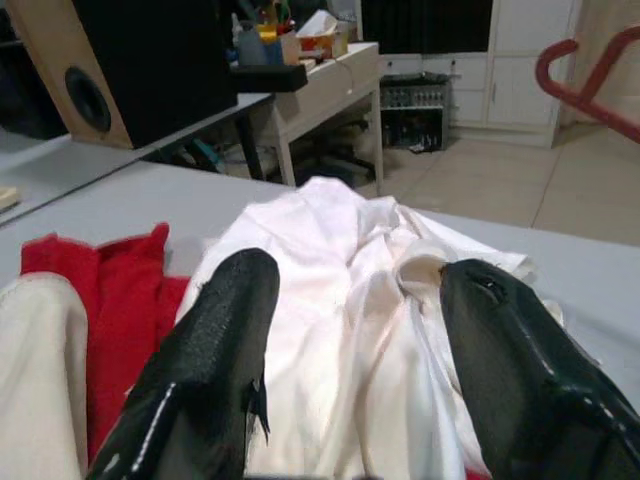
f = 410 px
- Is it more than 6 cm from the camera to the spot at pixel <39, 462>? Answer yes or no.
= Yes.
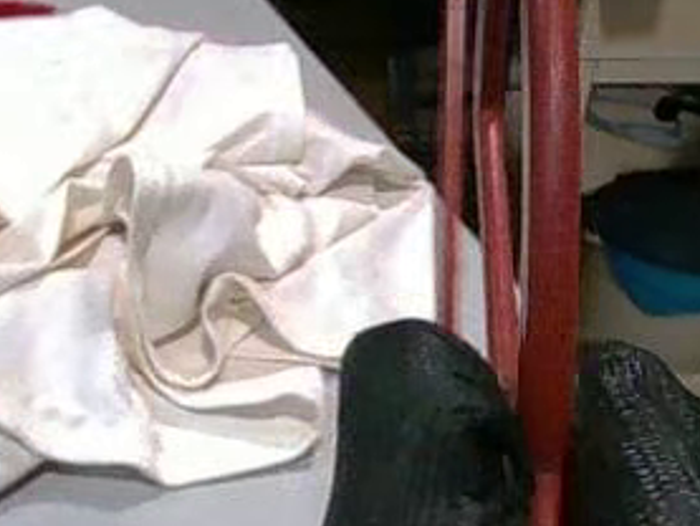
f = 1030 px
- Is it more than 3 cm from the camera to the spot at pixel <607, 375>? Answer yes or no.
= Yes.
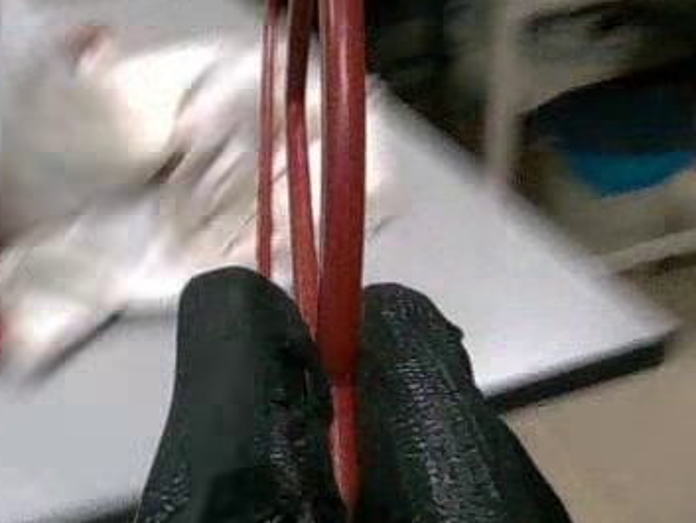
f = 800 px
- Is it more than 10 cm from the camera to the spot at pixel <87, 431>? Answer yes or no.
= Yes.
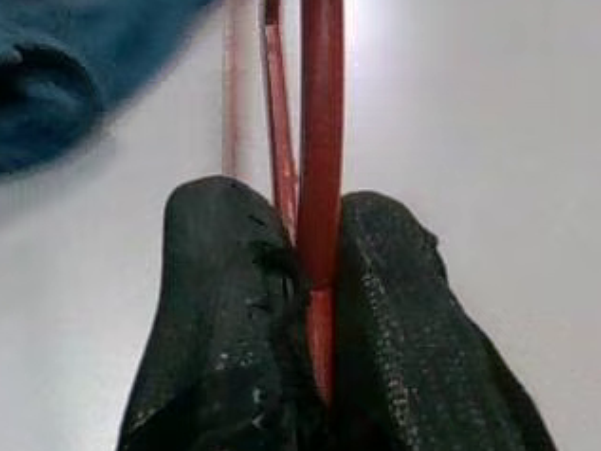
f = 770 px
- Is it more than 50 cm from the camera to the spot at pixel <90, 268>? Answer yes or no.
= No.
